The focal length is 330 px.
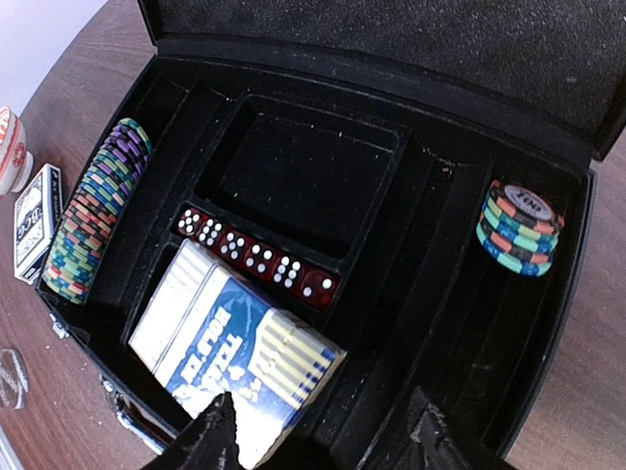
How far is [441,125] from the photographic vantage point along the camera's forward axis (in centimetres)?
14.4

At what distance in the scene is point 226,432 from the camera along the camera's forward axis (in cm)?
7.8

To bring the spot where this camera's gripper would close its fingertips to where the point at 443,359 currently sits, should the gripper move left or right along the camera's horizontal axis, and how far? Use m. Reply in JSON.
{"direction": "right", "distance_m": 0.051}

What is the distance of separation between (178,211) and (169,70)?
11.4 centimetres

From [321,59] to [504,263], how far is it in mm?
133

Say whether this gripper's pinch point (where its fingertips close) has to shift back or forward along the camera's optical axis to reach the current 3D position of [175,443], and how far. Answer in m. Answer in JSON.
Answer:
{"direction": "back", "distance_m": 0.031}

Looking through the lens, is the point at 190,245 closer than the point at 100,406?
Yes

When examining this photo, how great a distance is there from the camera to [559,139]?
122mm

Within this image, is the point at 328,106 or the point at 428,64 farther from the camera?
the point at 328,106

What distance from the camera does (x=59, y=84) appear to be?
0.30 m

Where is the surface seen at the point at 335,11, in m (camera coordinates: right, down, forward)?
(0.009, -0.112, 0.143)

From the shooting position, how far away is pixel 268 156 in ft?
0.62

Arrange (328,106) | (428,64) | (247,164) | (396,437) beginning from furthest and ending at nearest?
(247,164)
(328,106)
(428,64)
(396,437)

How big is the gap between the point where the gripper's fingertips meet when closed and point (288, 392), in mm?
28

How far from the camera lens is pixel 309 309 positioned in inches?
5.71

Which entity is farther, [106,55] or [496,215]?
[106,55]

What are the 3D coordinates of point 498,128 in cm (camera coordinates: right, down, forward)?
(8.4, -4.8, 13.3)

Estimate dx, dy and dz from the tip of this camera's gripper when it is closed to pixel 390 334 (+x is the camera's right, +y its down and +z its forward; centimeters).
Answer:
(3.0, -1.0, 4.5)

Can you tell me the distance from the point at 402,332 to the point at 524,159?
9.7cm

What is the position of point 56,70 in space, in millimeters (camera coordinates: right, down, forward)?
(-362, -223, 321)

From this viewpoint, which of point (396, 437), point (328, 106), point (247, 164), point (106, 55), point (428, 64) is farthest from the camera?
point (106, 55)

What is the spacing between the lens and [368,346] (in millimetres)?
139

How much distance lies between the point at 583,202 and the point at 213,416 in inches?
6.55

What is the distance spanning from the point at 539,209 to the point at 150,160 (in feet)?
0.71

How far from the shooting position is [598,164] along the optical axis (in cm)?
14.8

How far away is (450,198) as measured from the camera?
0.479ft

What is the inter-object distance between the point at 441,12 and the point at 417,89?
4.0cm
